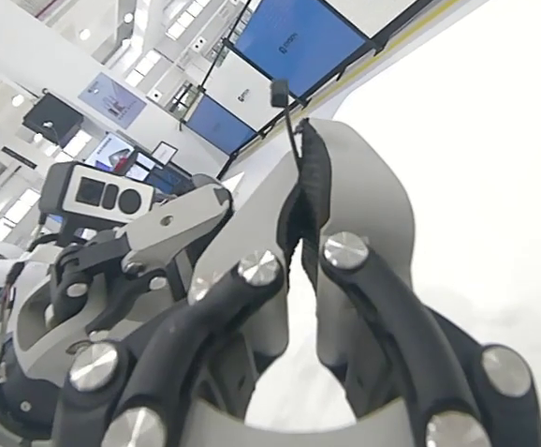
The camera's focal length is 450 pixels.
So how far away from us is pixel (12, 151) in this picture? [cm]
Approx. 619.9 cm.
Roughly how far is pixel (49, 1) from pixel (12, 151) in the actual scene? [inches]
Approx. 86.3 in.
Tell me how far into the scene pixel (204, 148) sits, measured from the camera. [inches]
Approx. 231.7 in.
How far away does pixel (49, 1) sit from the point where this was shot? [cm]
Approx. 582.4 cm.
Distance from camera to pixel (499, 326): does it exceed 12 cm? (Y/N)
Y.
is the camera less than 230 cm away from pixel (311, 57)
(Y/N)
N.
